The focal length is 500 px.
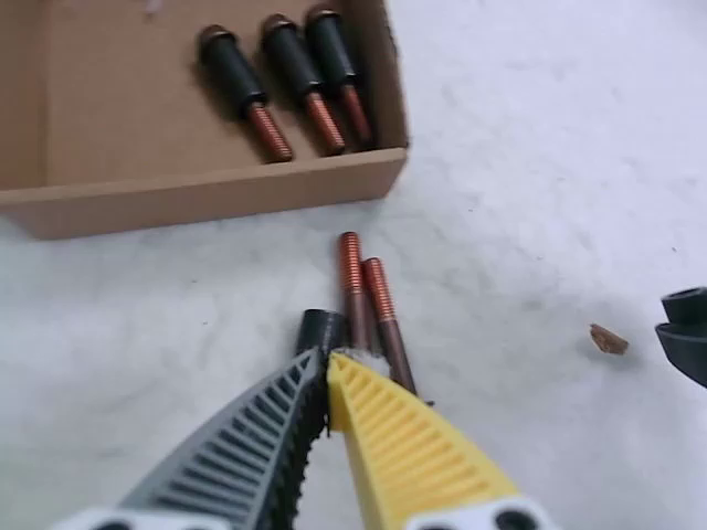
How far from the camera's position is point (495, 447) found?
21.8 centimetres

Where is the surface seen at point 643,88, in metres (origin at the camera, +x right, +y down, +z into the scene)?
(0.178, -0.109, 0.308)

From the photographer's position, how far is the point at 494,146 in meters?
0.268

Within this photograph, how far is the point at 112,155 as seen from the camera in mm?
214

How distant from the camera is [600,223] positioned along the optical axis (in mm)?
267

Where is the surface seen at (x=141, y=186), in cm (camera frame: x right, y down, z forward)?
(-7.5, -2.8, 17.5)

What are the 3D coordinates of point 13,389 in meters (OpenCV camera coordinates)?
(-0.130, 0.047, 0.190)

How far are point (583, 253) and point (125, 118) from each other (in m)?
0.230

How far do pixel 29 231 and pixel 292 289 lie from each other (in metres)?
0.104

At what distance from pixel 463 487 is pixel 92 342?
0.170m

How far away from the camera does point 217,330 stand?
211 mm

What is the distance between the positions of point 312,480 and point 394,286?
9.1cm

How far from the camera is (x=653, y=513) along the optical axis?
0.723 feet

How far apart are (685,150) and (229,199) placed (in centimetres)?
27.0

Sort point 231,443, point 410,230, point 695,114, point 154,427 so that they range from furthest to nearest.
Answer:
point 695,114, point 410,230, point 154,427, point 231,443

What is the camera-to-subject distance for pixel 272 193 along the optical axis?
206mm

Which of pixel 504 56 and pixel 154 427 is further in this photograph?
pixel 504 56

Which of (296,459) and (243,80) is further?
(243,80)

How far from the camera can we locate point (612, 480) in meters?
0.222

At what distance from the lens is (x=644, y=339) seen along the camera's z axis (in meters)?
0.249

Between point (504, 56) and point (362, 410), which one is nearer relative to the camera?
point (362, 410)

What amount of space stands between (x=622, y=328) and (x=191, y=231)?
21.2 cm

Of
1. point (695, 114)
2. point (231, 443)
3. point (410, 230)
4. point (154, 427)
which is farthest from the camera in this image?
point (695, 114)
